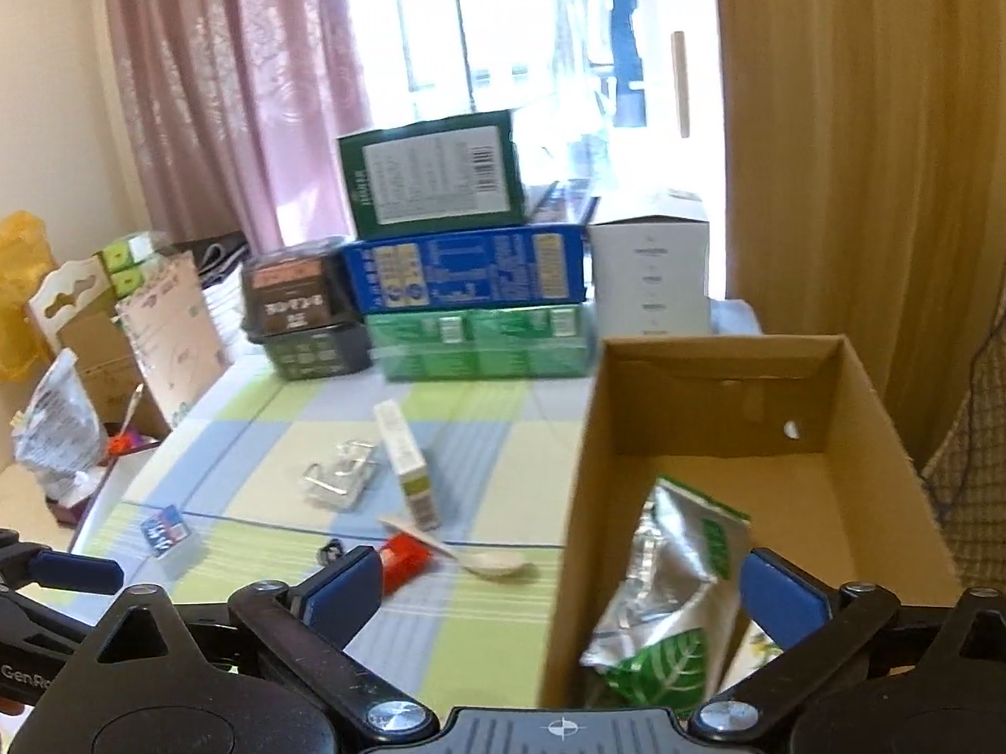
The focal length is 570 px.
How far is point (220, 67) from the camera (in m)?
1.16
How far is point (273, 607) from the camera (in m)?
0.08
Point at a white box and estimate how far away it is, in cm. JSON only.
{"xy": [649, 243], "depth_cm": 57.1}
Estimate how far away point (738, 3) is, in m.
0.54
